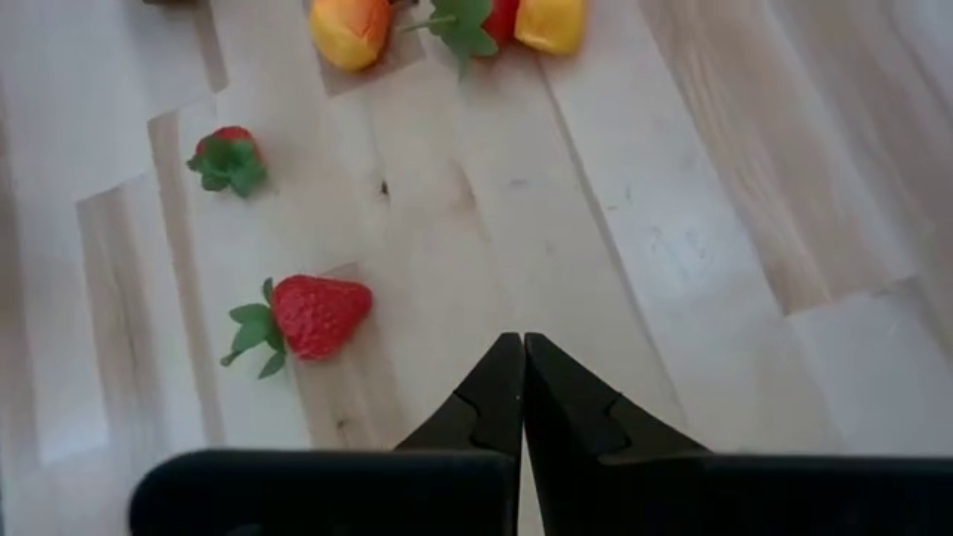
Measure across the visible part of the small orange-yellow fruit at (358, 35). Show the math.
Physical size ≈ 2.9 cm
Opposite edges: (313, 35), (386, 35)
Size in the image = 386 - 313 = 73 px
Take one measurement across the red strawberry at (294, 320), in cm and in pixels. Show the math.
Physical size ≈ 4.9 cm
Opposite edges: (235, 338), (370, 298)
Size in the image = √((370 - 235)² + (338 - 298)²) = 141 px
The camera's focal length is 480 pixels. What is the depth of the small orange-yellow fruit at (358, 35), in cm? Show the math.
Depth = focal length × physical size / size in the image = 480 × 2.9 / 73 = 19.1 cm
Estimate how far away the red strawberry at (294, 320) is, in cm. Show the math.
Depth = focal length × physical size / size in the image = 480 × 4.9 / 141 = 16.7 cm
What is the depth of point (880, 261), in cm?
16.2
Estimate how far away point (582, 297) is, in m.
0.177
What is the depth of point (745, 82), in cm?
18.0
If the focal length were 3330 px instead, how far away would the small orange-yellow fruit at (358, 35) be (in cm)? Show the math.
Depth = focal length × physical size / size in the image = 3330 × 2.9 / 73 = 132.3 cm
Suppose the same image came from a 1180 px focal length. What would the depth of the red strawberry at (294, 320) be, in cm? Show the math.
Depth = focal length × physical size / size in the image = 1180 × 4.9 / 141 = 41.0 cm
